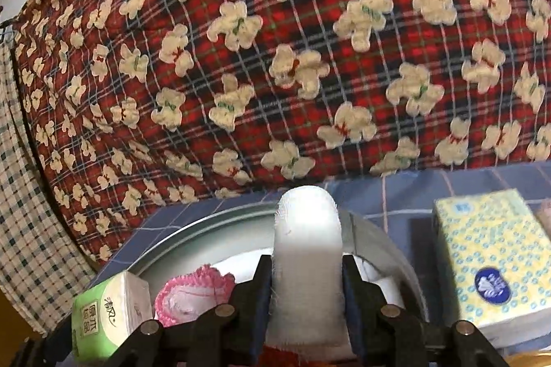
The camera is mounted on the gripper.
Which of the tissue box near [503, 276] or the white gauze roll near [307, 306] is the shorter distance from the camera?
the white gauze roll

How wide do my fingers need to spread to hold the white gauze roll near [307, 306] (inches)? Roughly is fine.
1in

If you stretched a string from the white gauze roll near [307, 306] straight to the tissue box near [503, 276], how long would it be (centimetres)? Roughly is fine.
13cm

